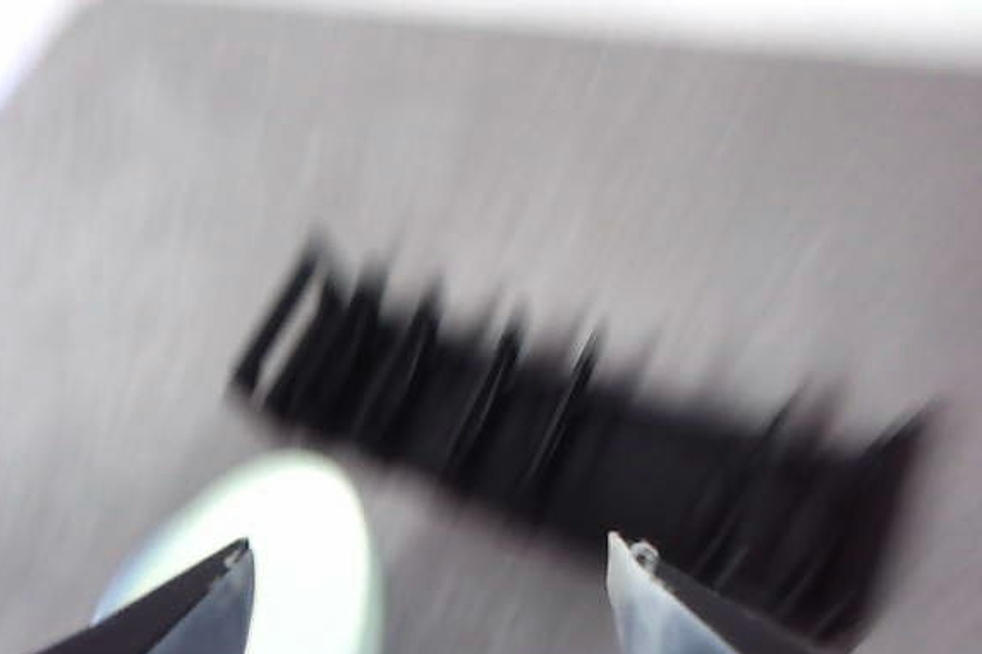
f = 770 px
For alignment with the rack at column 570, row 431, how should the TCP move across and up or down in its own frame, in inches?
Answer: 3.3 inches to the right, 5.0 inches down
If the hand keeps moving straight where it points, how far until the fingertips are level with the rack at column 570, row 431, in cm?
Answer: 35.6 centimetres
